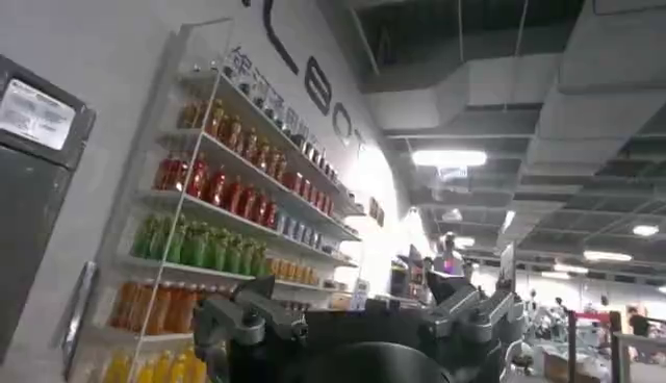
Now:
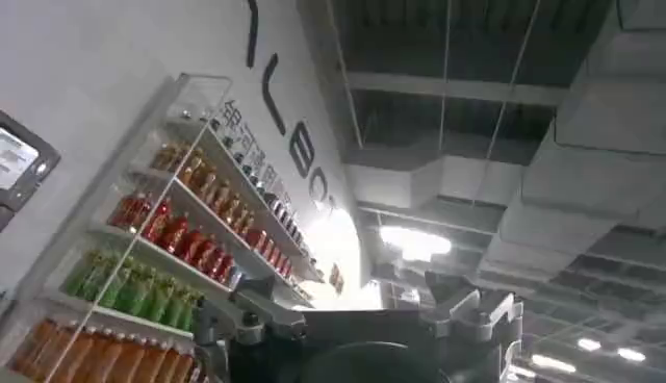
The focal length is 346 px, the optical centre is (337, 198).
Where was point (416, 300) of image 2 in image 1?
[458, 218]
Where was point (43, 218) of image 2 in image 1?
[96, 193]
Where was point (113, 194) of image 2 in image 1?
[150, 160]
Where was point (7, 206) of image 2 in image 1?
[64, 165]
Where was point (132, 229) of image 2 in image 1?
[177, 188]
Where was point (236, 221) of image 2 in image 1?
[270, 166]
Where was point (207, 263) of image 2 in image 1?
[253, 211]
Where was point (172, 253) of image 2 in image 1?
[218, 206]
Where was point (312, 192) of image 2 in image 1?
[337, 128]
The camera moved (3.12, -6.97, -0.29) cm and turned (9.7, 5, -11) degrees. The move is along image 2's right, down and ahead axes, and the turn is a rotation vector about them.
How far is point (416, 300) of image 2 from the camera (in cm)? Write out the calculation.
In image 1: (458, 218)
Lens distortion: small
With the camera's turn undone = (458, 218) rotated by (-9.7, -5, 11) degrees = (417, 297)
Parallax in y = 297 - 300 = -3 px, too small to triangulate
Depth: about 789.1 cm
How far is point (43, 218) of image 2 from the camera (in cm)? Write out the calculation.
In image 1: (96, 193)
Lens distortion: small
With the camera's turn undone = (96, 193) rotated by (-9.7, -5, 11) degrees = (48, 201)
Parallax in y = 201 - 218 = -17 px
Pixels from centre = 201 - 198 = 3 px
Depth = (focal length * move down - pixels from centre * move ahead) / parallax = (346 * (-6.97) - 3 * (-0.29)) / (-17) = (-2411.62 - (-0.87)) / (-17) = -2410.75 / (-17) = 141.8 cm
